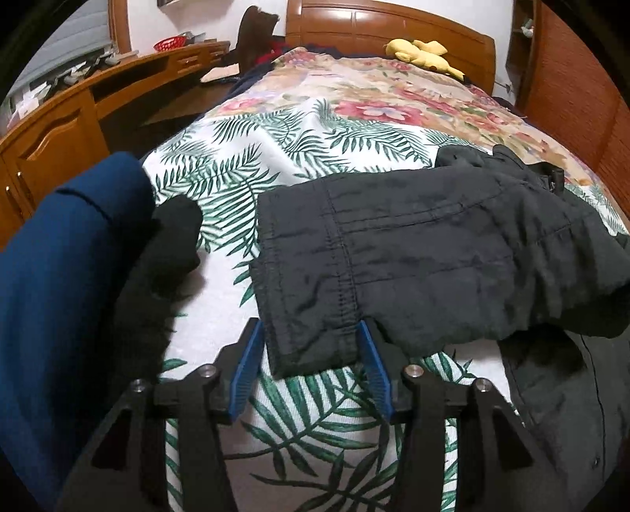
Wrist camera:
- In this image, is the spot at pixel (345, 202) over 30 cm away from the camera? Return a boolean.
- False
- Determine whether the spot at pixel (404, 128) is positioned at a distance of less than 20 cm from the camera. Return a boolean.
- False
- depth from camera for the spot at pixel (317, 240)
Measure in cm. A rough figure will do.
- 13 cm.
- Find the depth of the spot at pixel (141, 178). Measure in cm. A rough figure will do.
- 9 cm.
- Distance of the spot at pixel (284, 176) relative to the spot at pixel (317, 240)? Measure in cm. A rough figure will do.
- 11 cm.
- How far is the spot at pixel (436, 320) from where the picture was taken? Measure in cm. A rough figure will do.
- 11 cm.
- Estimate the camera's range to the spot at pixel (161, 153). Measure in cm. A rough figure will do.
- 30 cm.
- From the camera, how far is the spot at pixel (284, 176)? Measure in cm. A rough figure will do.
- 21 cm.
